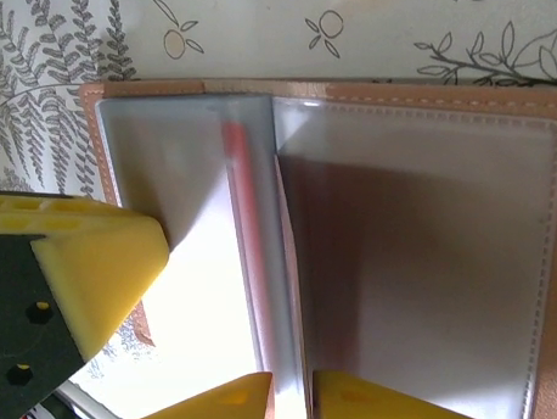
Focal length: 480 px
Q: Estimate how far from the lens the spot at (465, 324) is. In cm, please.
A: 10.0 cm
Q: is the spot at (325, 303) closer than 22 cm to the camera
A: yes
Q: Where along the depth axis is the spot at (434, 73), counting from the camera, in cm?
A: 9.2 cm
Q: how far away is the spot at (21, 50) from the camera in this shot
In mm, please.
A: 190 mm
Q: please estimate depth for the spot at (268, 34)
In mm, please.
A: 113 mm
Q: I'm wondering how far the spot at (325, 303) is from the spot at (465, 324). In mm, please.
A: 38 mm
